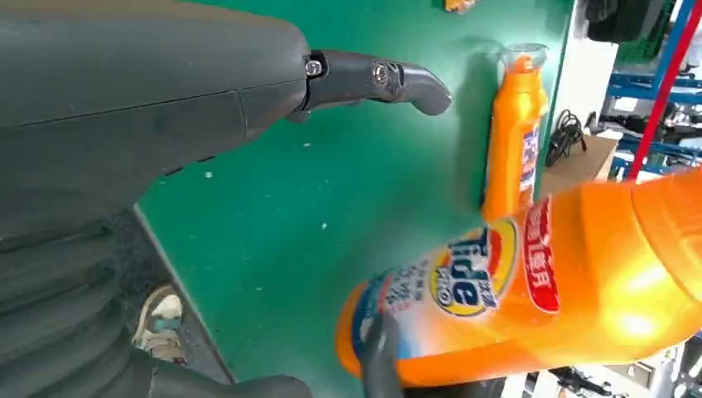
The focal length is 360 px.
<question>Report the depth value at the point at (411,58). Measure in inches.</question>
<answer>It's 14.3in away.</answer>
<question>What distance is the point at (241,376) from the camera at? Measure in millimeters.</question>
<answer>Looks like 301mm.</answer>
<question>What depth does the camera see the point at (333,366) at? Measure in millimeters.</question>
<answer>Looks like 396mm.</answer>
